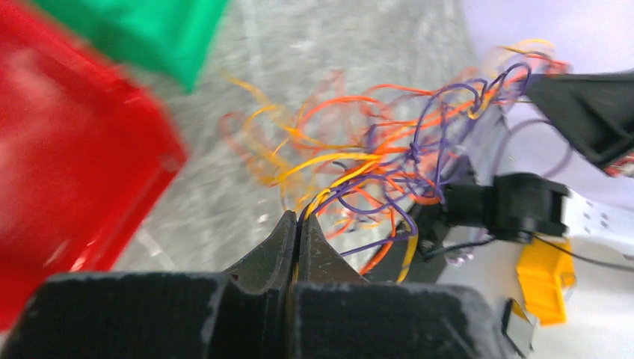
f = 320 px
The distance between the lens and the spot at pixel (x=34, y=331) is 3 cm.
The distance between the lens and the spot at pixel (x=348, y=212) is 37 cm.
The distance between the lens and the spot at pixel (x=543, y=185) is 38 cm.
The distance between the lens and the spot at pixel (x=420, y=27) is 47 cm.
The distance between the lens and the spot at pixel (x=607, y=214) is 41 cm.
